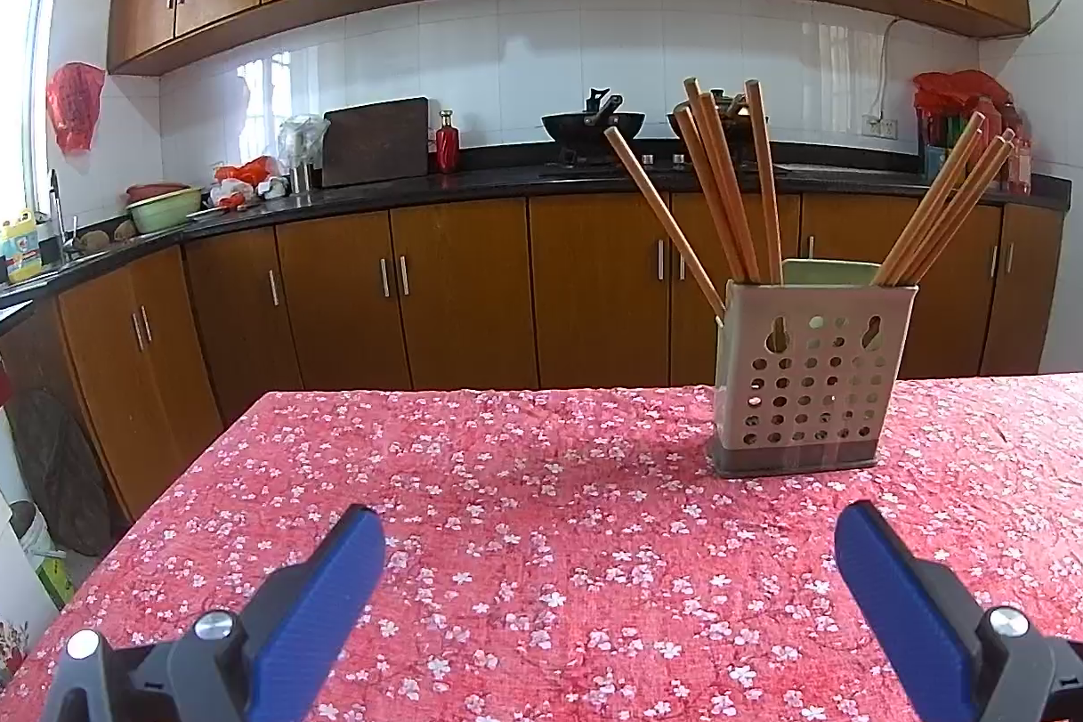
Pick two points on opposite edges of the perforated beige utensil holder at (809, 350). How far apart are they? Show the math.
Actual size ≈ 15.4 cm
Edges: (803, 471), (822, 259)
Size in pixels = √((822 − 803)² + (471 − 259)²) = 213 px
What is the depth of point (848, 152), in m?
1.912
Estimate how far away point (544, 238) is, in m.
1.418
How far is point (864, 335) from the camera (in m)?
0.337
